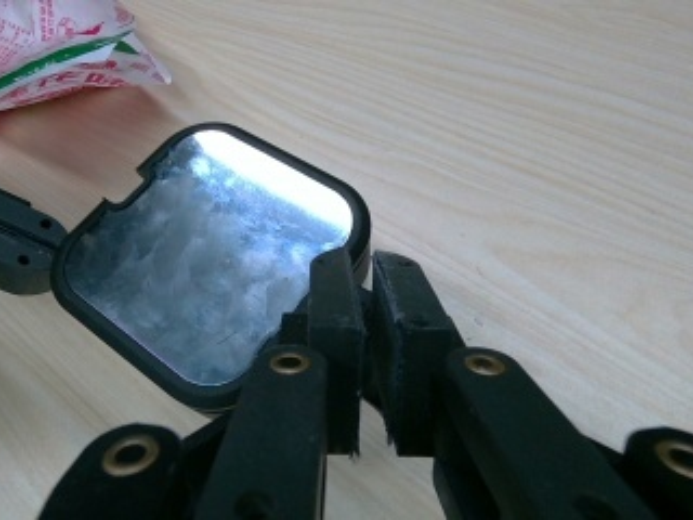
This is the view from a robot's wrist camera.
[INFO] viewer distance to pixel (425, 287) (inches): 3.6
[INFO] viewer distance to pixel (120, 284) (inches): 5.0
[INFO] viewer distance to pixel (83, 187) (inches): 10.3
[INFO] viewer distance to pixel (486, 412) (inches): 2.4
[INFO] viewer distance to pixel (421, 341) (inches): 3.0
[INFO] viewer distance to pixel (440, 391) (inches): 3.0
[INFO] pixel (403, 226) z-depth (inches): 9.2
